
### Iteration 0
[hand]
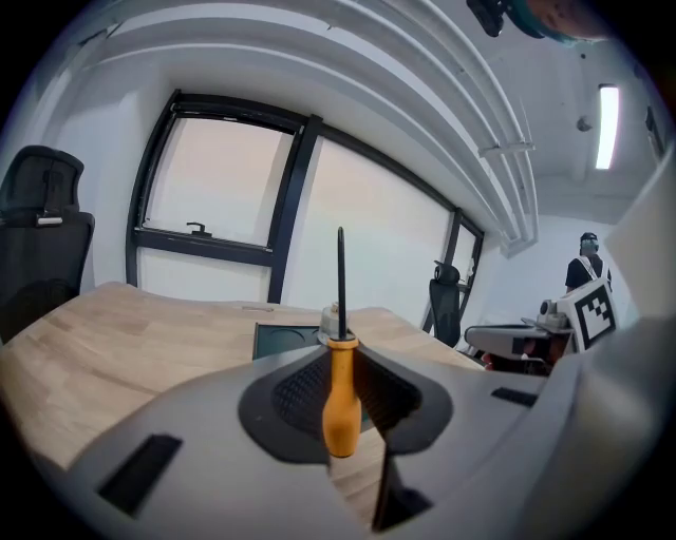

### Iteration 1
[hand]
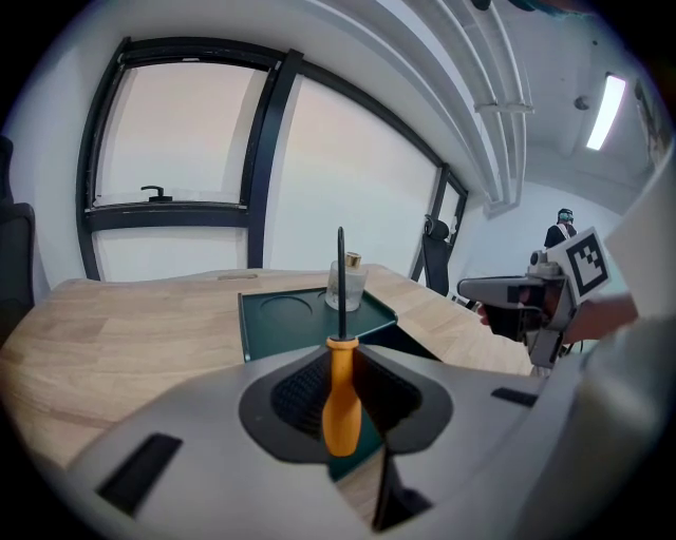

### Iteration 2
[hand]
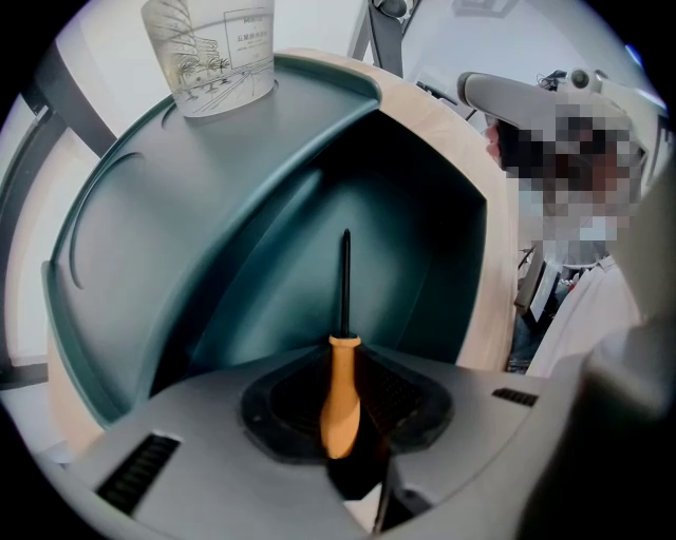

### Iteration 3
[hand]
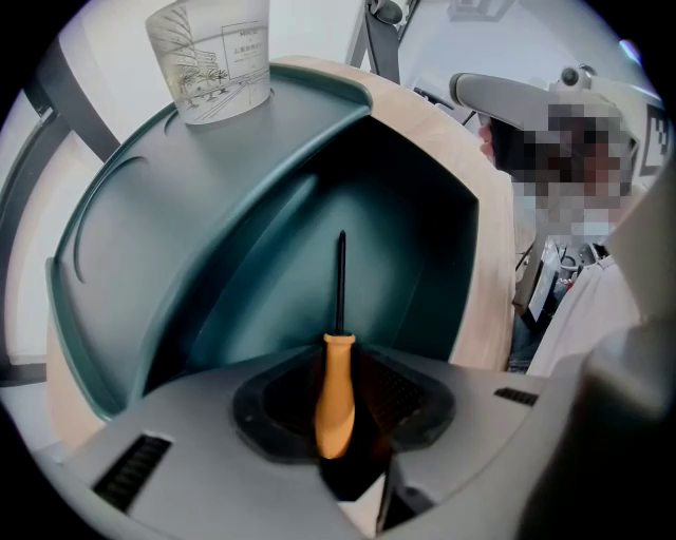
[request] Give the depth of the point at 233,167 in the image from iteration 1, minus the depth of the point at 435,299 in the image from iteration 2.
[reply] 0.451m.
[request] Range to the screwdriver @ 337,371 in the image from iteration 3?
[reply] ~0.096m.
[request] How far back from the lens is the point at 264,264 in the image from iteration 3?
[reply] ~0.110m.
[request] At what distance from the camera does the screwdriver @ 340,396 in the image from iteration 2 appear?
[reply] ~0.096m.
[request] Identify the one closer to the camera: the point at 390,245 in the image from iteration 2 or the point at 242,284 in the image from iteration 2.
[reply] The point at 242,284 in the image from iteration 2.
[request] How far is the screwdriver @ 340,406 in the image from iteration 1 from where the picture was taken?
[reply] ~0.096m.
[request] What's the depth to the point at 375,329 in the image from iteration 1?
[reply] ~0.233m.
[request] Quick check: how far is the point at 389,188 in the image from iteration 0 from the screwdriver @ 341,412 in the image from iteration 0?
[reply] ~1.306m.
